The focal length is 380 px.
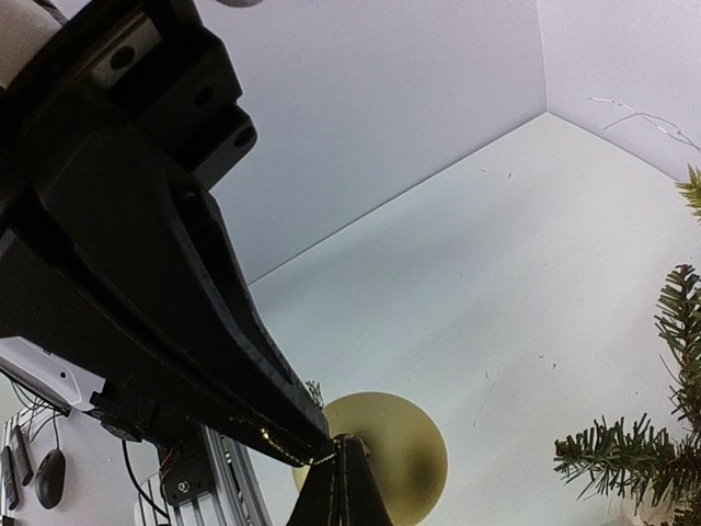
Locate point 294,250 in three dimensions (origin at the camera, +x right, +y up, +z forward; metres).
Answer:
(-0.074, 0.020, 0.570)

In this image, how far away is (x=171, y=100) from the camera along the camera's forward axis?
76 millimetres

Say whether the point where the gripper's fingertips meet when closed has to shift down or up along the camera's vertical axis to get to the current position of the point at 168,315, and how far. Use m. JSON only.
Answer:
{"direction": "up", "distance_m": 0.043}

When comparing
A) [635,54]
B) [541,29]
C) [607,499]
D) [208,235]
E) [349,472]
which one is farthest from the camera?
[541,29]

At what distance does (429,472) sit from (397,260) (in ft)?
1.33

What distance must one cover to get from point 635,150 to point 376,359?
0.54 m

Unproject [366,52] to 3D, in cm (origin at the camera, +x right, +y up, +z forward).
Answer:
(3.0, 27.1, 43.1)

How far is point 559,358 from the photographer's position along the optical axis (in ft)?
1.10

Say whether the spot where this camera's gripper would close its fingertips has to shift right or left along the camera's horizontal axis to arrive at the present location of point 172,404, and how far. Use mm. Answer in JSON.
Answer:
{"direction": "left", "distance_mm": 32}

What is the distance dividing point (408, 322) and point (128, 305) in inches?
15.65

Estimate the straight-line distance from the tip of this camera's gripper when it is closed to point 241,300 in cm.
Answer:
5.0

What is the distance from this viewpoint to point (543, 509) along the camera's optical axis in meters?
0.25

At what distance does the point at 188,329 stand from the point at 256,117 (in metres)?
0.42

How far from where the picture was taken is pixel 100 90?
5.9 cm

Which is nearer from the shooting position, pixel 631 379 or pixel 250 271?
pixel 631 379

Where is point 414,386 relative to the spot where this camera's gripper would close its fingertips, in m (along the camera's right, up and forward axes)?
(0.076, -0.078, 0.286)

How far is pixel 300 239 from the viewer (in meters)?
0.56

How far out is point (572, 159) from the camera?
1.664 feet

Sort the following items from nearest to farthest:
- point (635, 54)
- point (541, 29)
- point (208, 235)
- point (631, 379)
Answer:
point (208, 235) < point (631, 379) < point (635, 54) < point (541, 29)

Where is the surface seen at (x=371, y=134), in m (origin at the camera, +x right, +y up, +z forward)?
(0.041, 0.182, 0.508)

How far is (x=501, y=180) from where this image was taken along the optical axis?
0.53 metres

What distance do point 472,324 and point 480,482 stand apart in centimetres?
17.3

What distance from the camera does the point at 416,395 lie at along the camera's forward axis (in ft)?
1.22

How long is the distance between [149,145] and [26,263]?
0.106ft

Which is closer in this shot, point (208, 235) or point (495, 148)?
point (208, 235)

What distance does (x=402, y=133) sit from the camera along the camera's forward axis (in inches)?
20.73

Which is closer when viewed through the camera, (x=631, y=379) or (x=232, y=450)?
(x=631, y=379)
